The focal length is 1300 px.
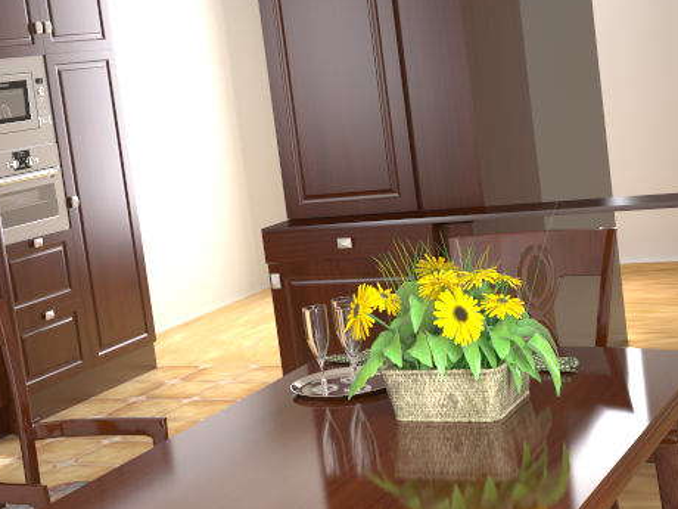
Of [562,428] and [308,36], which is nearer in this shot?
[562,428]

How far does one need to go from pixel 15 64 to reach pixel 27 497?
3.54 metres

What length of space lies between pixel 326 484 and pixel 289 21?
2896 millimetres

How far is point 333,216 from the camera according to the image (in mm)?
4506

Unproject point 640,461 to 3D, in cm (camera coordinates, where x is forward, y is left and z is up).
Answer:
(182, -41, -28)

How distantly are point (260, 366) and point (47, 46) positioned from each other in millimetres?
1727

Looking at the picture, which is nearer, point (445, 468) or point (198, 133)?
point (445, 468)

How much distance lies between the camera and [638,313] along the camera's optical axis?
20.2 feet

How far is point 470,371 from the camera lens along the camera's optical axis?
1.95 meters

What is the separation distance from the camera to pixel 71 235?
567 cm

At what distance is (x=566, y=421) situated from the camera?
193cm

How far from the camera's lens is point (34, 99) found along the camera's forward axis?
5.50 meters

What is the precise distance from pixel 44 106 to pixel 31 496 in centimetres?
362

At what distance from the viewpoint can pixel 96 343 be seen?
5788mm

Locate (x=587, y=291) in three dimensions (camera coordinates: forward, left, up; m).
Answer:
(5.21, -0.98, -0.14)

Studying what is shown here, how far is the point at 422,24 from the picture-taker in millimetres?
4250

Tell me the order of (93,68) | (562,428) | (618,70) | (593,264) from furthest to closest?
(618,70)
(93,68)
(593,264)
(562,428)

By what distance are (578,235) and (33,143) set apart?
3452 mm

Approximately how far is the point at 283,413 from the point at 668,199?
2036 mm

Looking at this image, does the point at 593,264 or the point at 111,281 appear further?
the point at 111,281

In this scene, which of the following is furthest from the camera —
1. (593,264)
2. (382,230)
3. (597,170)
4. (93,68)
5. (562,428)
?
(93,68)

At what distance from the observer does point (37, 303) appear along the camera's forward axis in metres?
5.45

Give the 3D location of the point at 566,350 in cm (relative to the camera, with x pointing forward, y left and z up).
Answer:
(236, -40, -17)
